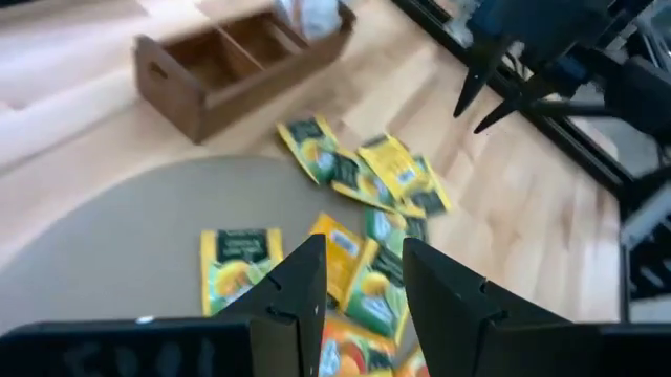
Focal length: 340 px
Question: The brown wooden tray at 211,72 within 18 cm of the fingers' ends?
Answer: nope

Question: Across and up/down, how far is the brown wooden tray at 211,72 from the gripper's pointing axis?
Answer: left: 13.9 cm and up: 5.2 cm

